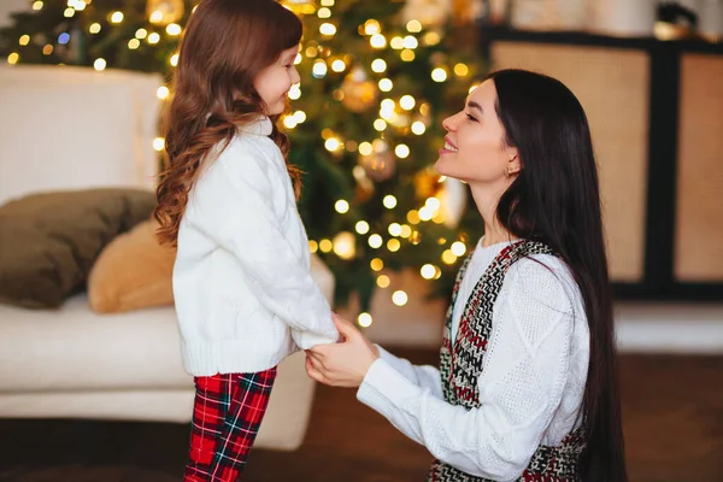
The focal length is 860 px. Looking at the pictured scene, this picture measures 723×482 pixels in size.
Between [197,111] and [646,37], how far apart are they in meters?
2.46

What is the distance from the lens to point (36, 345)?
1832mm

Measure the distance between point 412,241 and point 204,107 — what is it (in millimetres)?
1594

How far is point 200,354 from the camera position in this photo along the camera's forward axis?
1357 mm

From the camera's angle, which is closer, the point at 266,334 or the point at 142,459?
the point at 266,334

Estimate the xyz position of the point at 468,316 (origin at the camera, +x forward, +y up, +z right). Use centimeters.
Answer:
(127, -11, 16)

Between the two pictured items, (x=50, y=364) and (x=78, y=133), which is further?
(x=78, y=133)

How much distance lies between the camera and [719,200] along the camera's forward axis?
3.41 metres

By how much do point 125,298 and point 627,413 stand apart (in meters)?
1.61

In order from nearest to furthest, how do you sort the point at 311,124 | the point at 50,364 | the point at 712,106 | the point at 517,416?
the point at 517,416 < the point at 50,364 < the point at 311,124 < the point at 712,106

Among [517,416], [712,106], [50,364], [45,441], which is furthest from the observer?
[712,106]

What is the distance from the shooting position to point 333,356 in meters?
1.32

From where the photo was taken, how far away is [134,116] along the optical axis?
2471 millimetres

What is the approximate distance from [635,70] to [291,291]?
2.45m

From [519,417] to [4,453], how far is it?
4.99ft

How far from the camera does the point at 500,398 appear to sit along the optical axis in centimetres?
116

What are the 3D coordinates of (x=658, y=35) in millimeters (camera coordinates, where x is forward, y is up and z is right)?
(3559, 853, 1233)

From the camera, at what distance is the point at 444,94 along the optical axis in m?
2.87

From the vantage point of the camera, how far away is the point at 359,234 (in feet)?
9.47

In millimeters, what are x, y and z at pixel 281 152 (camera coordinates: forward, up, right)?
(1438, 149, -134)

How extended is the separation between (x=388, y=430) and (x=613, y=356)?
130cm

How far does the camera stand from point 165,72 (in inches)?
106

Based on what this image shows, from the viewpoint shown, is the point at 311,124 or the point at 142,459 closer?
the point at 142,459
